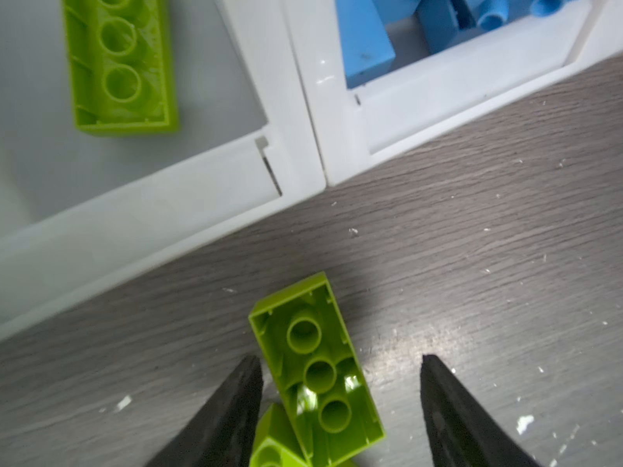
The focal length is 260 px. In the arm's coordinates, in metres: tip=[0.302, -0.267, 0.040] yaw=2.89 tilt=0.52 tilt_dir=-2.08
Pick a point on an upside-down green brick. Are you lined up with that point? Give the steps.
Upside-down green brick: pixel (319, 371)
Where the gripper would land: (332, 361)
Gap right in the image ~ -0.005 m
Gap up in the image ~ -0.004 m
Image right, in the arm's axes = (cos(yaw), sin(yaw)) = (cos(2.89), sin(2.89)) = (-0.969, 0.249)
Image up, in the arm's axes = (-sin(yaw), cos(yaw)) = (-0.249, -0.969)
Move = gap right * image right + gap up * image up = -0.005 * (-0.969, 0.249) + (-0.004) * (-0.249, -0.969) = (0.006, 0.003) m
Goal = tip + move = (0.302, -0.267) + (0.006, 0.003) = (0.308, -0.264) m
Distance to move = sqrt(0.006**2 + 0.003**2) = 0.007 m
Lined up (within 0.02 m)? 0.007 < 0.02, so yes
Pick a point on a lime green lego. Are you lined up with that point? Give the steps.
Lime green lego: pixel (120, 69)
Where the gripper would land: (332, 361)
Gap right in the image ~ -0.080 m
Gap up in the image ~ 0.105 m
Image right, in the arm's axes = (cos(yaw), sin(yaw)) = (cos(2.89), sin(2.89)) = (-0.969, 0.249)
Image up, in the arm's axes = (-sin(yaw), cos(yaw)) = (-0.249, -0.969)
Move = gap right * image right + gap up * image up = -0.080 * (-0.969, 0.249) + 0.105 * (-0.249, -0.969) = (0.051, -0.122) m
Goal = tip + move = (0.302, -0.267) + (0.051, -0.122) = (0.353, -0.389) m
Distance to move = sqrt(0.051**2 + (-0.122)**2) = 0.132 m
Lined up (within 0.02 m)? 0.132 >= 0.02, so no
